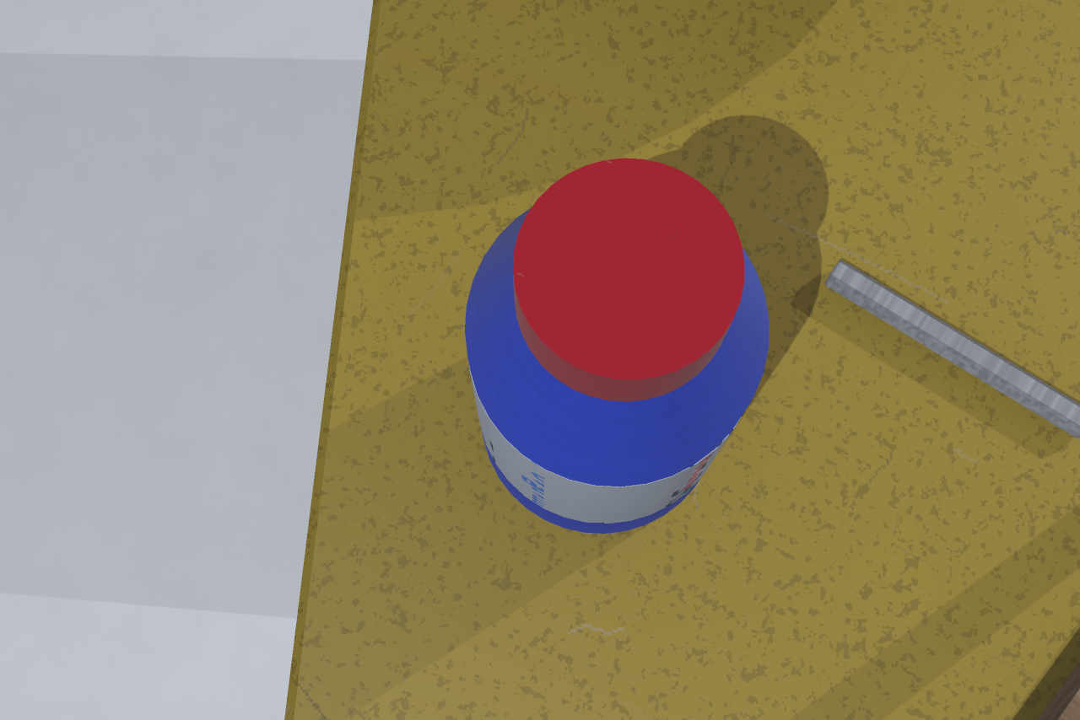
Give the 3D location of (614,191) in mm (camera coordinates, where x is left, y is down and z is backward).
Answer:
(-10, -22, -193)

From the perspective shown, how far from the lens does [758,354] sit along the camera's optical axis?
0.215 metres

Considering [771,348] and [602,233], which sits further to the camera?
[771,348]

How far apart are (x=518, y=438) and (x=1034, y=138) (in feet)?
0.467

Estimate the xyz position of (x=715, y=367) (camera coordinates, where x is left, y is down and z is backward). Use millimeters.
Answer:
(-24, 1, -204)

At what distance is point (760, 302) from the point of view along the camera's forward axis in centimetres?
21.7

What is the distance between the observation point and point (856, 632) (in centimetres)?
27.2

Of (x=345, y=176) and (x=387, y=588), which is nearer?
(x=387, y=588)

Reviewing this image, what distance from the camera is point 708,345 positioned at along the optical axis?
188 millimetres

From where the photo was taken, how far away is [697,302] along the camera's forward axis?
0.622 feet

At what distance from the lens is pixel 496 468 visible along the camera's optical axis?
27.1 centimetres

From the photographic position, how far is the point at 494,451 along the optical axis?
9.88 inches

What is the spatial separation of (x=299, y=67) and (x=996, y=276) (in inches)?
37.66

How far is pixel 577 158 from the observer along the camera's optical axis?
0.295m

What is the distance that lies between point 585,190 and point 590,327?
0.061 ft

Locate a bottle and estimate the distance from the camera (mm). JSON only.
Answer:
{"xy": [613, 344], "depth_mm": 188}

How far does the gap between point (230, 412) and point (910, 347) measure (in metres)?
0.879

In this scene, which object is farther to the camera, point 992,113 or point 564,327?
point 992,113
